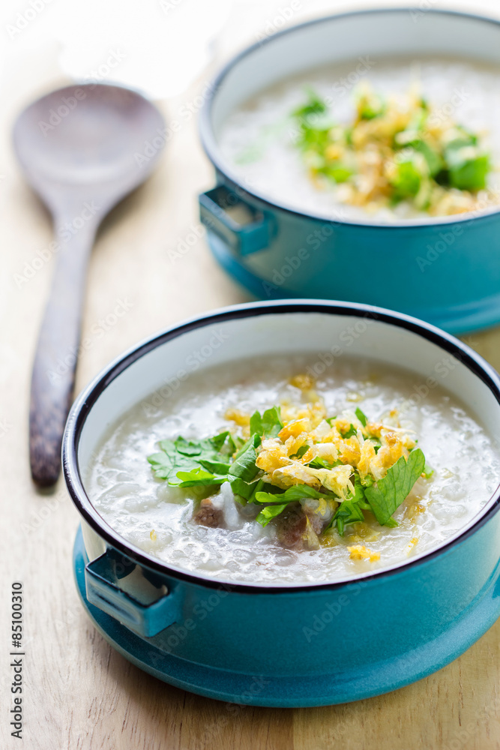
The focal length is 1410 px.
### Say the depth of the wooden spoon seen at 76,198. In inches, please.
approximately 20.9 in

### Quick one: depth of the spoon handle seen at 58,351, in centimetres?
approximately 46.4 cm

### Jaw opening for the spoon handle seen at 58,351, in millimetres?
approximately 13 mm

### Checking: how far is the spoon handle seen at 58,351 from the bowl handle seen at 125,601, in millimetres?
approximately 147 mm

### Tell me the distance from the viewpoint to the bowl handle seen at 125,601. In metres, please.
approximately 0.334 m

